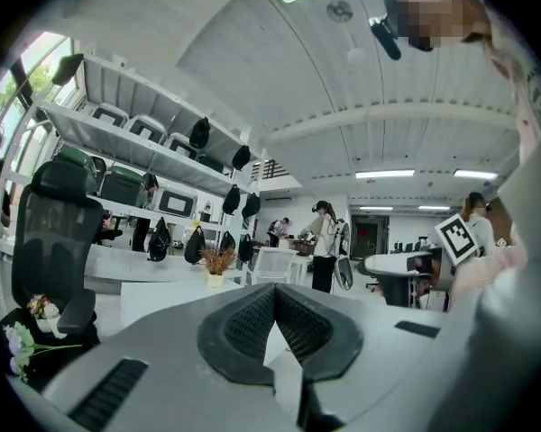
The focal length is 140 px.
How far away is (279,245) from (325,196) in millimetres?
2401

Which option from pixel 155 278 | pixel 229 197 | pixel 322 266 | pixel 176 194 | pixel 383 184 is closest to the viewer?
pixel 155 278

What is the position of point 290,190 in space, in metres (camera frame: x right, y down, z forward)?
(0.713, -0.907, 4.714)

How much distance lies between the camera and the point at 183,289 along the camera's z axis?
0.590m

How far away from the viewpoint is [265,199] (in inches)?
218.98

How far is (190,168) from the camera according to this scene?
0.981m

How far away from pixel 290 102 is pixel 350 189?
3387 mm

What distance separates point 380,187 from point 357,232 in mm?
2347

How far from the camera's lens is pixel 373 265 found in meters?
0.164

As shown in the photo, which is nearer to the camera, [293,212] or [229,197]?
[229,197]

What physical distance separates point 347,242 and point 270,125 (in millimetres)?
2297

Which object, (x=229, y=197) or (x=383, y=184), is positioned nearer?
(x=229, y=197)

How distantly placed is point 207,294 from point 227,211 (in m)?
0.696

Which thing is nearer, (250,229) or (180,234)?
(250,229)

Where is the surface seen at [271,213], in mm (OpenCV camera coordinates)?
(54, -89, 5312)

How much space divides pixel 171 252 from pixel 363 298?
12.672 feet

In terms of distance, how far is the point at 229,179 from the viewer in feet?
3.801

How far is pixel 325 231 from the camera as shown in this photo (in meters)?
1.676

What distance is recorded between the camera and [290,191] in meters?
4.792

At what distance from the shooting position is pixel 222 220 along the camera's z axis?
1755 mm

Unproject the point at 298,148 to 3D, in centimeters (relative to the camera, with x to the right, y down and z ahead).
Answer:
(59.3, -143.3, 266.4)

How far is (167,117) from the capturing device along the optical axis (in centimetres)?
86.7

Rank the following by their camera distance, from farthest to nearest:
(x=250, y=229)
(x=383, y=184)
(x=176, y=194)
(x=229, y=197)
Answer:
(x=383, y=184) → (x=250, y=229) → (x=229, y=197) → (x=176, y=194)
